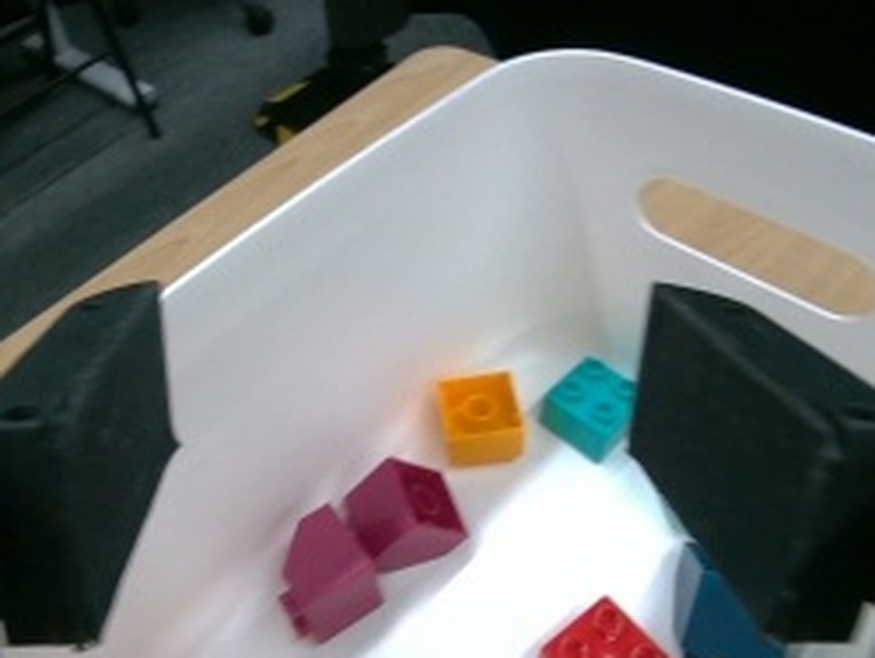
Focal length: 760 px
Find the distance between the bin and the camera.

27.3 centimeters

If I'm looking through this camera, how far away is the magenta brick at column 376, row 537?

28.5 centimeters

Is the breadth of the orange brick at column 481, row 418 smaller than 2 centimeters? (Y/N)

N

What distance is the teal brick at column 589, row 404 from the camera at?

31.1 centimeters

